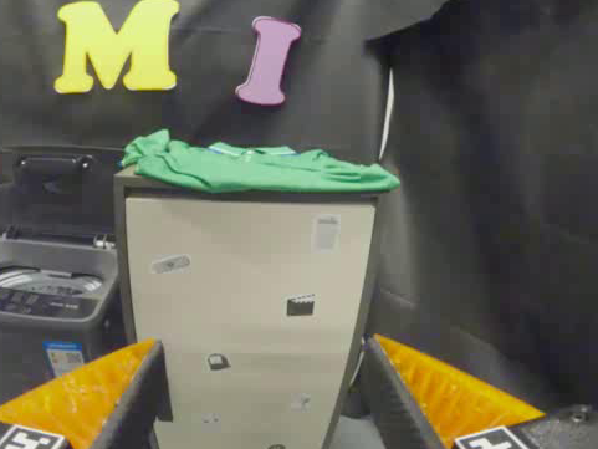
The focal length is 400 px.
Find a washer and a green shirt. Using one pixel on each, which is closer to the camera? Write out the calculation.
Washer: at (25, 315), depth ≈ 50.8 cm
Green shirt: at (255, 166), depth ≈ 57.0 cm
Depths: 50.8 < 57.0
Closer to the camera: washer
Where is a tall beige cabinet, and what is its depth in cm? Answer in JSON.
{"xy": [251, 333], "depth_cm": 58.0}
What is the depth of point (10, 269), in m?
0.752
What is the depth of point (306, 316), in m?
0.583
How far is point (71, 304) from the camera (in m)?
0.560
